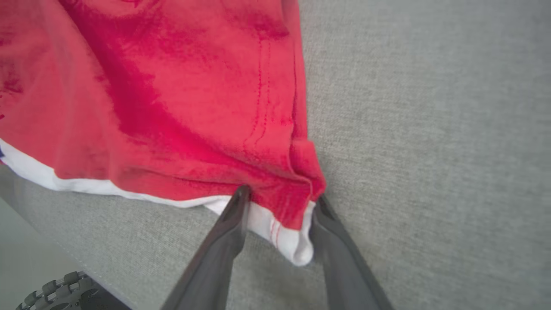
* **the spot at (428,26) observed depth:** 93 mm
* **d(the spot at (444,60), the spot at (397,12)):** 35 mm
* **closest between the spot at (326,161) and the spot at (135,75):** the spot at (326,161)
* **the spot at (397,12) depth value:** 100 mm
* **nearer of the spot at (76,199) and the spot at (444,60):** the spot at (444,60)
